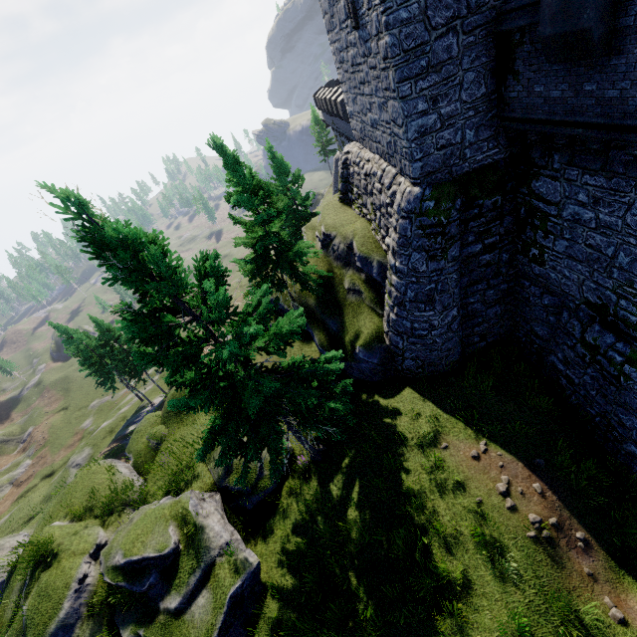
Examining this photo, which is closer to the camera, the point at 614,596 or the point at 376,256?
the point at 614,596

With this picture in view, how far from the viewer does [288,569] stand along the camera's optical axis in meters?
11.1

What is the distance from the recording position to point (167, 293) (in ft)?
24.7

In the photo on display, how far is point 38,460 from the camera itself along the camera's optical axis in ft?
171

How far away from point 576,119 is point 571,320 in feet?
21.6

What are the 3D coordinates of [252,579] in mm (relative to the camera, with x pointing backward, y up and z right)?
(-10805, -8863, -2245)

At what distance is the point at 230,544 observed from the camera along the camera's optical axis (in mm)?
11344

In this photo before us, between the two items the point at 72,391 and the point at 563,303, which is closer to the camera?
the point at 563,303

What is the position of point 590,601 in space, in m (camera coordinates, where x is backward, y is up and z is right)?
(-7.89, -7.02, 6.75)

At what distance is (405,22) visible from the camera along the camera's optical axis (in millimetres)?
8594

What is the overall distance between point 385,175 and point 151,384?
51.4 meters

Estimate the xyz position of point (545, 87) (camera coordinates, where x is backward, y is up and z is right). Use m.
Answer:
(-8.22, 5.97, 5.87)

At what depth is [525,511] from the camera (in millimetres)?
9320

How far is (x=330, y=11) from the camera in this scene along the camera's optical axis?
44.7 ft

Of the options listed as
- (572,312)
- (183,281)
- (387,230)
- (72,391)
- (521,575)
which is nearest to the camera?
(183,281)

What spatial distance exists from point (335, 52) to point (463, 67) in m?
8.85

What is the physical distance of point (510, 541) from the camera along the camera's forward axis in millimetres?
8930

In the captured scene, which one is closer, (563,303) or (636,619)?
(636,619)

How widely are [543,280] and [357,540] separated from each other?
11.5 meters

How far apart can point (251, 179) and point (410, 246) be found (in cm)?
785

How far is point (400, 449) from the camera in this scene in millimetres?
12258

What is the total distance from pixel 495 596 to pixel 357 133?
64.5ft

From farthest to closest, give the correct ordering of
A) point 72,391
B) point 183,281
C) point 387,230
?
point 72,391 → point 387,230 → point 183,281
